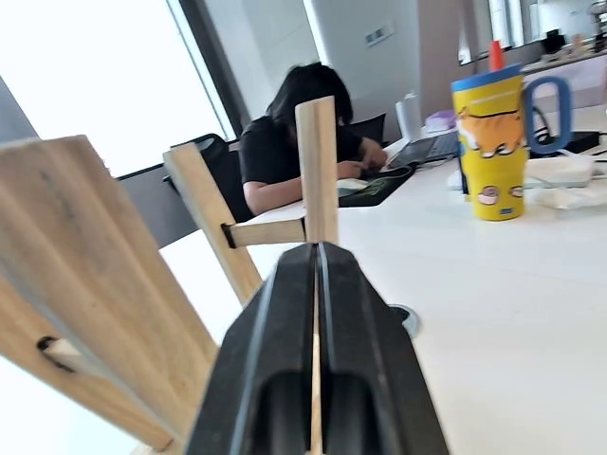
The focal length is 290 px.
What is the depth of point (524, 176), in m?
0.41
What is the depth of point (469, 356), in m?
0.24
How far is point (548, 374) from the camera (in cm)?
21.0
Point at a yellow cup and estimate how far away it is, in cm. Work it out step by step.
Position in the image: (494, 114)
Edges: (507, 66), (522, 190)
Apparent span = √((522 - 507)² + (190 - 66)²) = 125 px
Actual span ≈ 16.5 cm
Distance = focal length · actual span / apparent span = 290 · 16.5 / 125 = 38.3 cm
